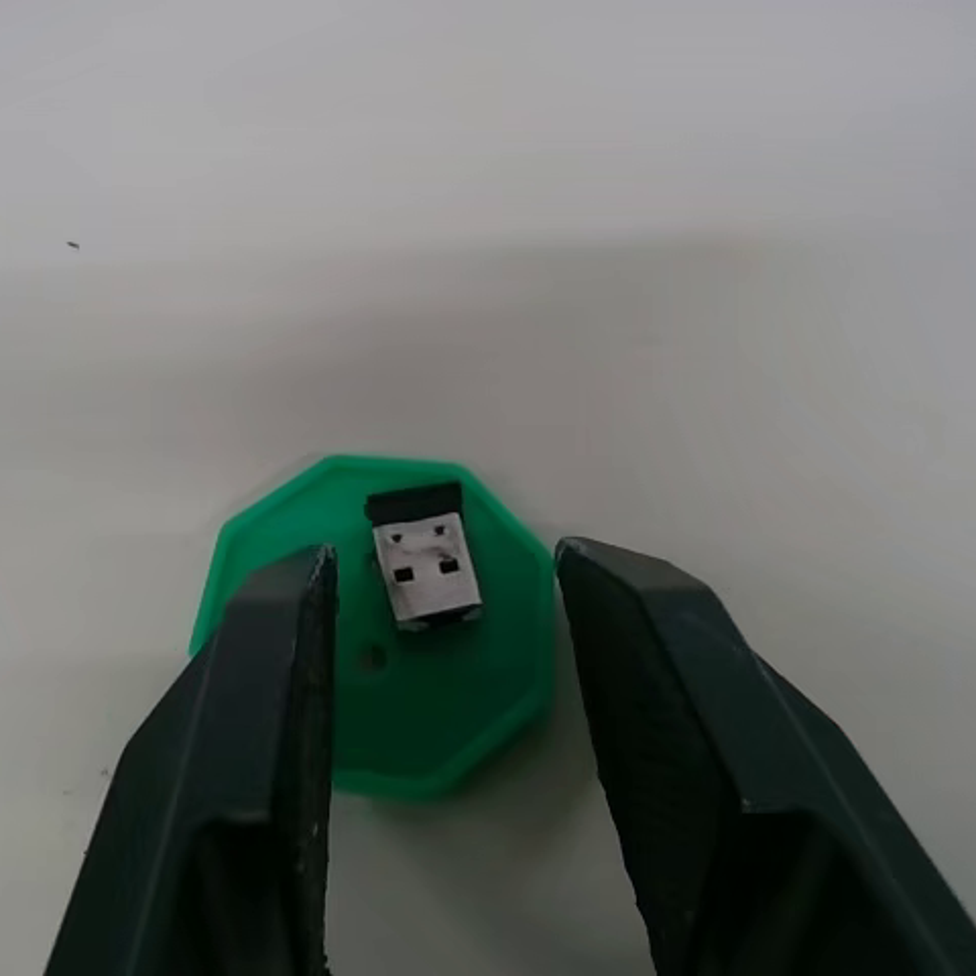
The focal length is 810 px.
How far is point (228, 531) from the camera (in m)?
0.118
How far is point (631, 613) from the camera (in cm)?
7.4
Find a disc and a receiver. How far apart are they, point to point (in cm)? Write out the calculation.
Disc: pixel (393, 629), depth ≈ 10.6 cm
Receiver: pixel (423, 562), depth ≈ 10.5 cm
Offset in the image plane ≈ 1.0 cm
Depth offset = 10.6 - 10.5 = 0.1 cm
Straight-line distance = √(offset in the image plane² + depth offset²) = √(1.0² + 0.1²) = 1.0 cm
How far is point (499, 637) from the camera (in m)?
0.103
